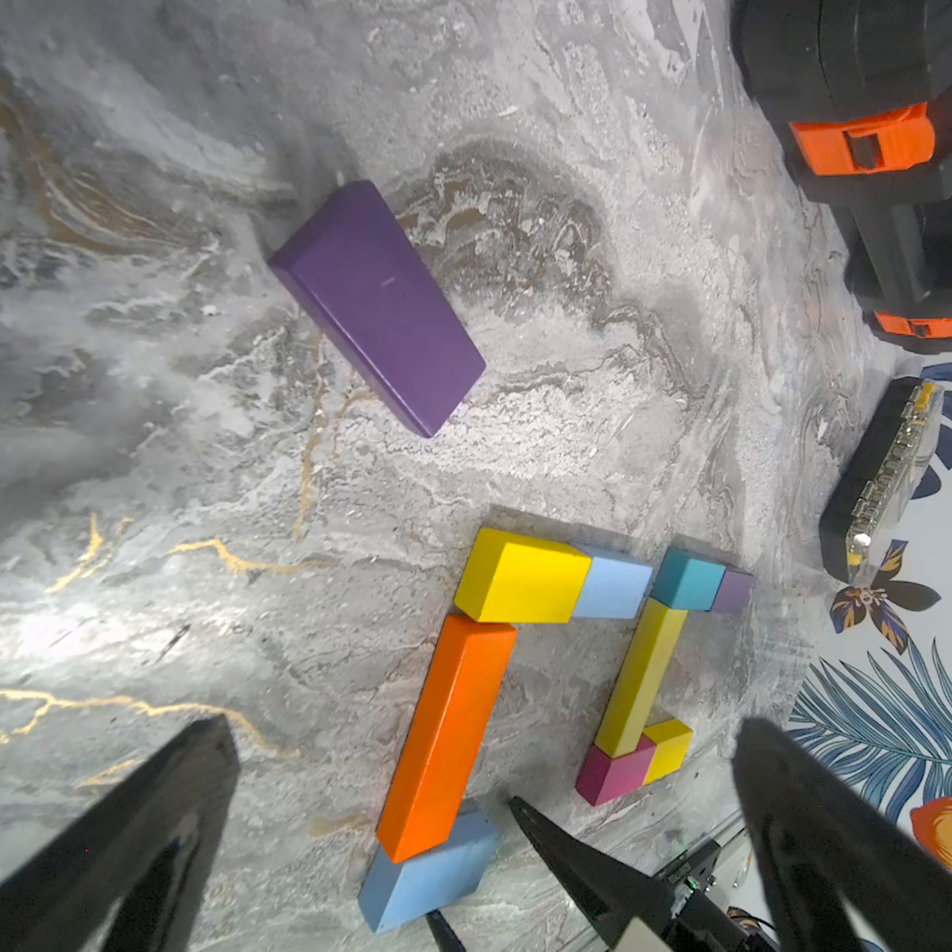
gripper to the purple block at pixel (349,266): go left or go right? left
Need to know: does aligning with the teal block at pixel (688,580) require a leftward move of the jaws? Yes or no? no
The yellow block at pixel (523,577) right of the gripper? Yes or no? yes
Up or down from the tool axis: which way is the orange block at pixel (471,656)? In the gripper's own frame, pointing straight at the orange block at pixel (471,656) requires the gripper to move down.
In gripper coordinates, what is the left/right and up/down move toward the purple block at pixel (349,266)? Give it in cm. The gripper should go 3 centimetres to the left and 7 centimetres up.
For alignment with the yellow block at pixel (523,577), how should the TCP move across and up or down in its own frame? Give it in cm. The sideways and vertical offset from the gripper's axis to the yellow block at pixel (523,577) is 2 centimetres to the right and 4 centimetres down.
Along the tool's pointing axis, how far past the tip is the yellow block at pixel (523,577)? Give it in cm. Roughly 10 centimetres ahead of the tips.
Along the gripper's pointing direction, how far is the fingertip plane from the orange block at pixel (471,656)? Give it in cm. 8 centimetres ahead.
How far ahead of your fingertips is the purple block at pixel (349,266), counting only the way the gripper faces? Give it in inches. The purple block at pixel (349,266): 3 inches.
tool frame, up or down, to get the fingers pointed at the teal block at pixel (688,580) To aim directly at the teal block at pixel (688,580), the end effector must shift, in its own frame, down.
